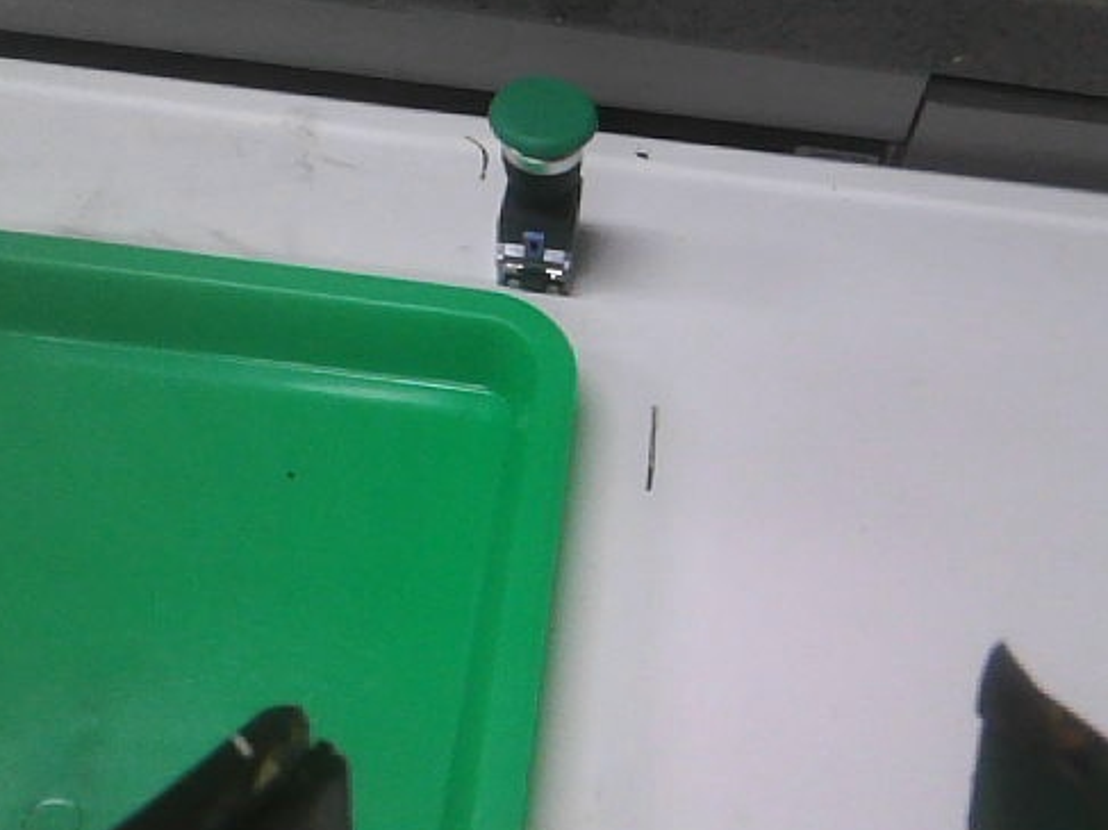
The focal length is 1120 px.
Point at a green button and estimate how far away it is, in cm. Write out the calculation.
Pixel: (542, 119)
Edges: (490, 119), (594, 119)
Size in the image = 594 - 490 = 104 px
Physical size ≈ 3.6 cm
Distance = focal length × physical size / size in the image = 1120 × 3.6 / 104 = 38.8 cm
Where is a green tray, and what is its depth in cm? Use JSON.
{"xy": [215, 487], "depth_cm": 38.0}
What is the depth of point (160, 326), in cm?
40.3
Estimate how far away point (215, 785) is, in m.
0.093
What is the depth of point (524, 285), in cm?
44.6
